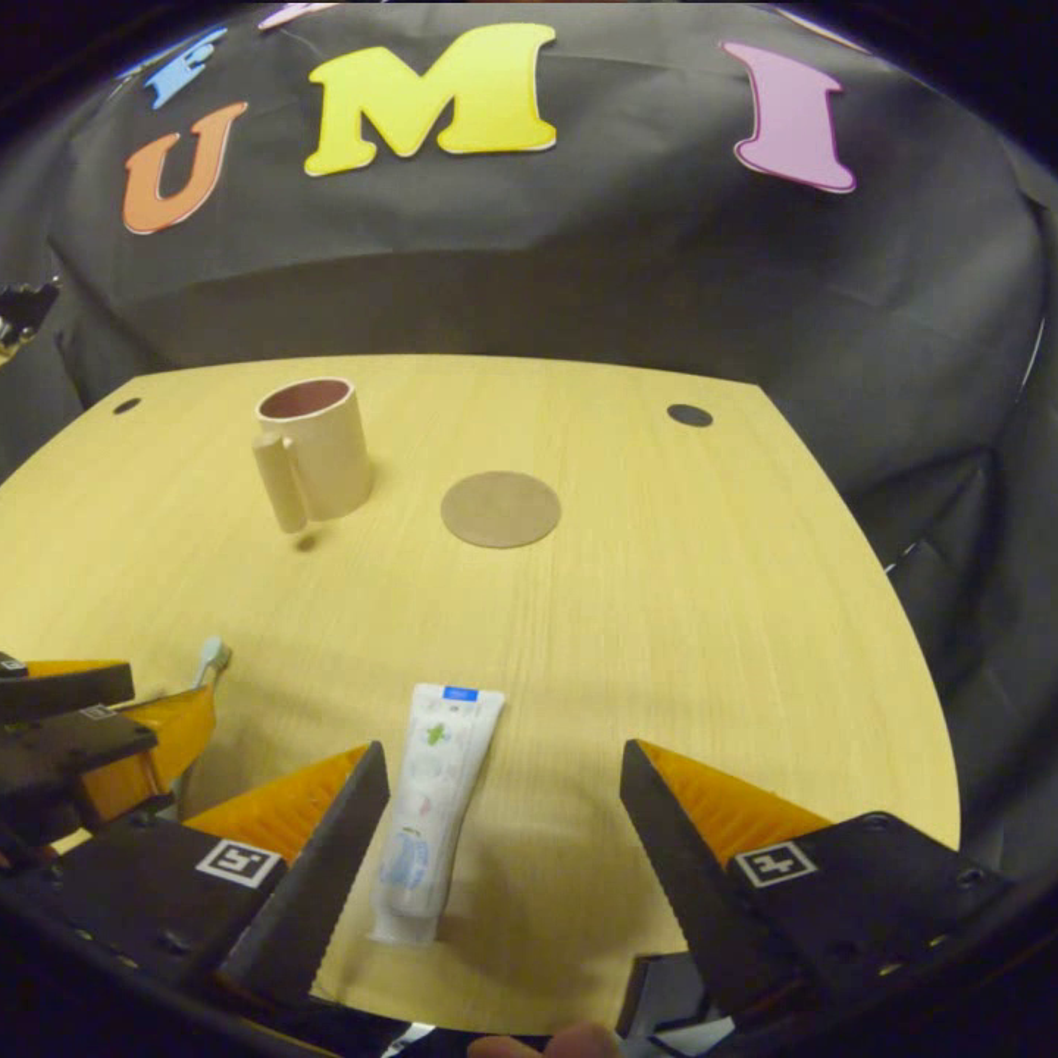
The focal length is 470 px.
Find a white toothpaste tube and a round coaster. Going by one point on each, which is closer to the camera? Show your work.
White toothpaste tube: at (454, 710), depth ≈ 22.3 cm
Round coaster: at (500, 509), depth ≈ 35.2 cm
Depths: 22.3 < 35.2
Closer: white toothpaste tube
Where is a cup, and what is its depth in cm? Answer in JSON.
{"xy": [310, 445], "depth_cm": 28.8}
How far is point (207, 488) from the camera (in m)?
0.365
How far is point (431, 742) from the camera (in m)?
0.206
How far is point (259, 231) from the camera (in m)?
0.463
